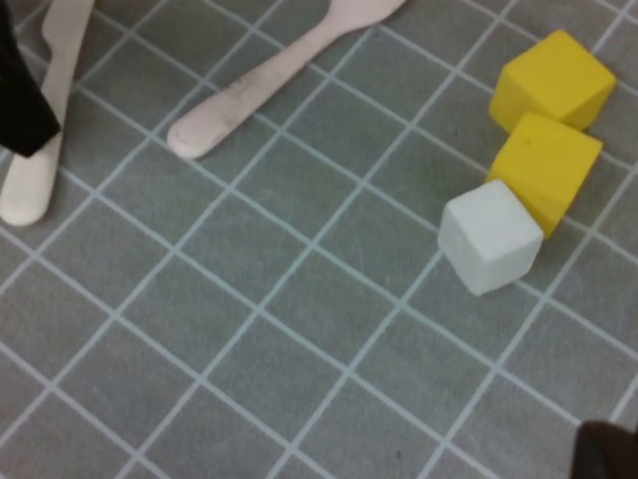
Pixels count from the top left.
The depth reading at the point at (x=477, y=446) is 33.1 cm.
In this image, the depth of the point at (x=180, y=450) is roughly 32.8 cm.
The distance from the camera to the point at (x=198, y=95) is 39.8 cm.
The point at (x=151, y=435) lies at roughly 33.0 cm from the camera.
